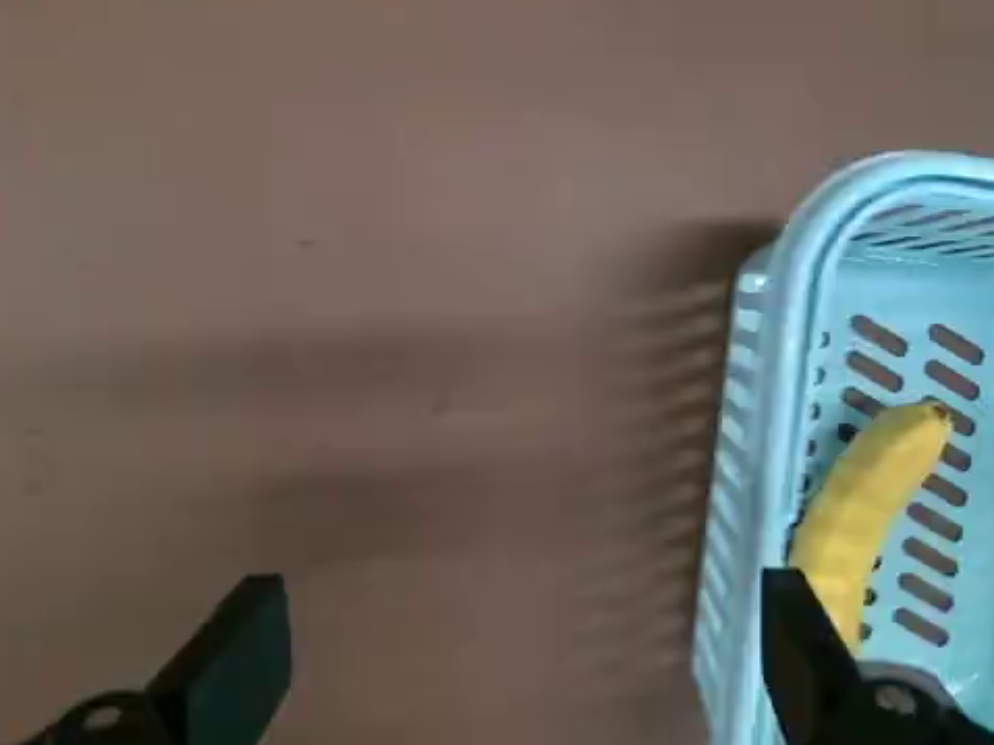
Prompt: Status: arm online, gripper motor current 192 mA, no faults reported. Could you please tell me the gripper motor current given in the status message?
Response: It is 192 mA.

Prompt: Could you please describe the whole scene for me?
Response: A light blue plastic basket with slotted sides and base sits on a plain brown surface, with a yellow banana inside it. Two dark gripper fingers reach in from the bottom of the picture, and soft shadows fall across the surface.

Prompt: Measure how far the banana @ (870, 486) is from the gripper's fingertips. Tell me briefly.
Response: Approximately 24.6 centimeters.

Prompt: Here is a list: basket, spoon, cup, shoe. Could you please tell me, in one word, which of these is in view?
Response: Basket

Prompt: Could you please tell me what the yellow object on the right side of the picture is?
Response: It is a banana.

